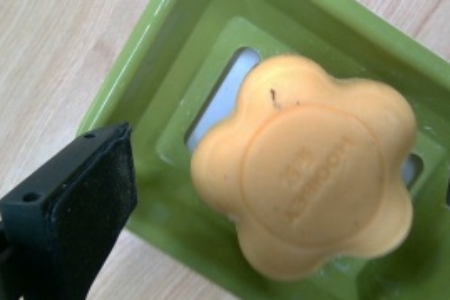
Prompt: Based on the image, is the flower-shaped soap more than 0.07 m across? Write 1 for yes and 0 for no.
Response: 0

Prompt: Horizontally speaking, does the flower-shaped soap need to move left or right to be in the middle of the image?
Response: left

